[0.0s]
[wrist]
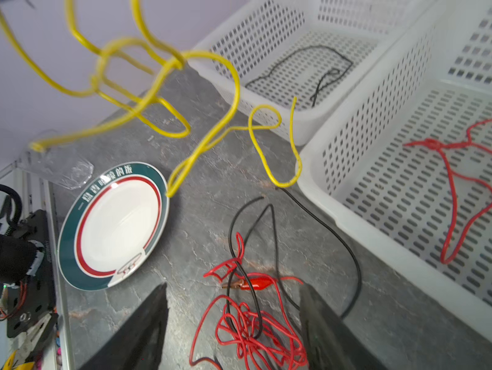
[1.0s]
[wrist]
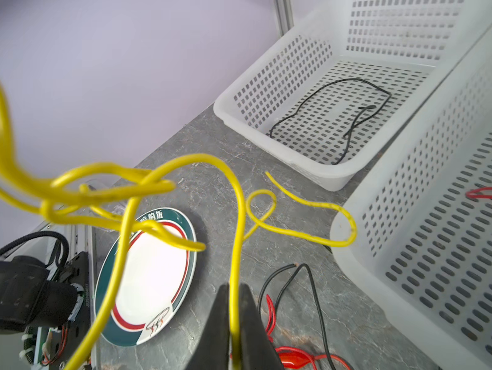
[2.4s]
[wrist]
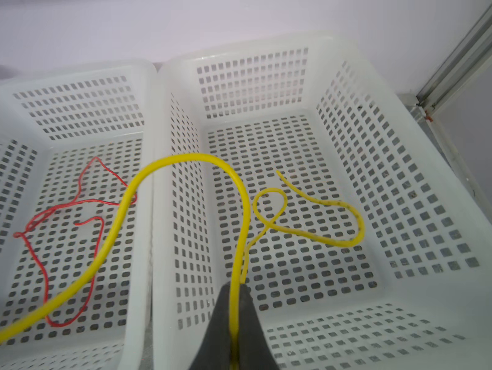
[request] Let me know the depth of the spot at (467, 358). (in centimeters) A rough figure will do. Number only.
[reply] 14
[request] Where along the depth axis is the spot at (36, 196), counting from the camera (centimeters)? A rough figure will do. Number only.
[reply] 29
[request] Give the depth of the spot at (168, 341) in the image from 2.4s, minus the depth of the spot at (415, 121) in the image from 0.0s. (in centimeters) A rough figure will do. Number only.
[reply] -17
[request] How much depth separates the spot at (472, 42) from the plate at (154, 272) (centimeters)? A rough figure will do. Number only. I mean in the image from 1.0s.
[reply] 11
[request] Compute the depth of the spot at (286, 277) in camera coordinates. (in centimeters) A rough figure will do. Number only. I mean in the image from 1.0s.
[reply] 28
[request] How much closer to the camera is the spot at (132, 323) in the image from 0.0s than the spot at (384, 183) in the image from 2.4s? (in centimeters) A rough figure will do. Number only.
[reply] 17
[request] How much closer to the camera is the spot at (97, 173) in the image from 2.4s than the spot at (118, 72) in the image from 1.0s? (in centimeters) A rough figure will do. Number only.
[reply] 15
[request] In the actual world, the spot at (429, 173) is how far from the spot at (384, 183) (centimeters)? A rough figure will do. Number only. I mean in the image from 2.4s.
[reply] 5
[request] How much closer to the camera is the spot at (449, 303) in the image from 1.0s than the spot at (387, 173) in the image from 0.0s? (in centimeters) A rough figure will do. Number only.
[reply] 7
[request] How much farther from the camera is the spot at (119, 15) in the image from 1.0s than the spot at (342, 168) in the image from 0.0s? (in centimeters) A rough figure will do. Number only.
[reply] 15
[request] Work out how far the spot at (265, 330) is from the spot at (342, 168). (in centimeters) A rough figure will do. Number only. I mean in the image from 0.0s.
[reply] 20
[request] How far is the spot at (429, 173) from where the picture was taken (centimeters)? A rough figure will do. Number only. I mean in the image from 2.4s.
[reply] 20
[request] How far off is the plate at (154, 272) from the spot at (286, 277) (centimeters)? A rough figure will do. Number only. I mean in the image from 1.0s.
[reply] 22
